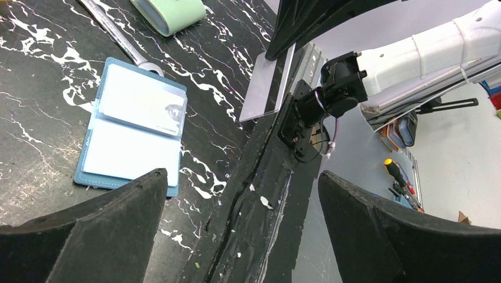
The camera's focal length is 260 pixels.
Input: When the card holder at 126,150 is dragged toward the photo's centre, which side of it trails, left or right?
Output: left
Input: If the image is split into two equal columns numbered 0 and 1 from the left, which holds the card holder at 126,150, column 0 or column 1?
Output: column 0
